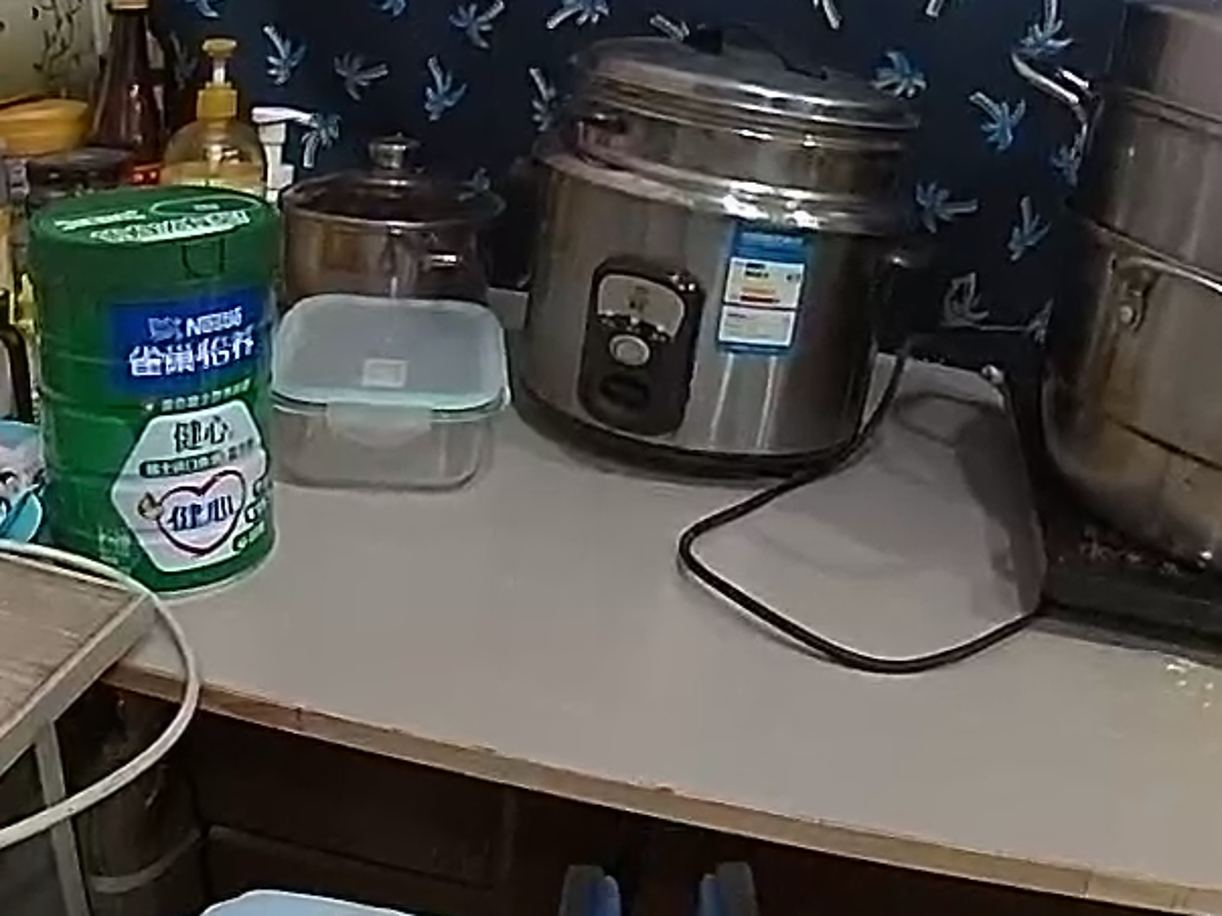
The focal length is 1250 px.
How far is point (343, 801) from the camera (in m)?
0.724
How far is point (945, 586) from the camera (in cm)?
72.7
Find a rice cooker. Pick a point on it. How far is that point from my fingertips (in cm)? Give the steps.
Where the fingertips would meet: at (658, 900), depth ≈ 13.1 cm
Rice cooker: at (720, 225), depth ≈ 72.1 cm
Ahead = object depth - fingertip depth = 72.1 - 13.1 = 59.0 cm
Right of the fingertips ≈ 3.5 cm
Down from the fingertips ≈ -24.3 cm
Straight-line distance = √(ahead² + right² + down²) = √(59.0² + 3.5² + (-24.3)²) = 63.9 cm
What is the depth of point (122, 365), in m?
0.539
